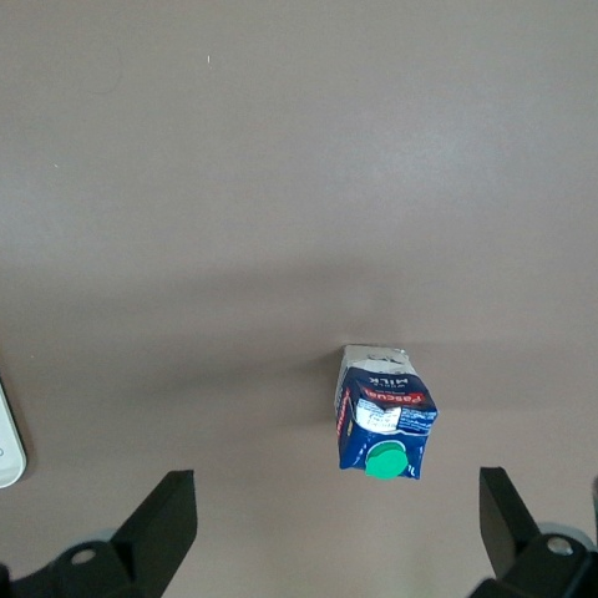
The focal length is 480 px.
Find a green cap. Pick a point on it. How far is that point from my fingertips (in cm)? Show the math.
Where the fingertips would meet: pixel (337, 476), depth ≈ 16.4 cm
Green cap: pixel (386, 460), depth ≈ 37.8 cm
Forward = object depth - fingertip depth = 37.8 - 16.4 = 21.4 cm
Right of the fingertips ≈ 2.5 cm
Down from the fingertips ≈ 6.5 cm
Distance = √(forward² + right² + down²) = √(21.4² + 2.5² + 6.5²) = 22.5 cm
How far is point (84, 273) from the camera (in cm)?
54.8
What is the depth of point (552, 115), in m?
0.528
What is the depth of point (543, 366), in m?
0.586
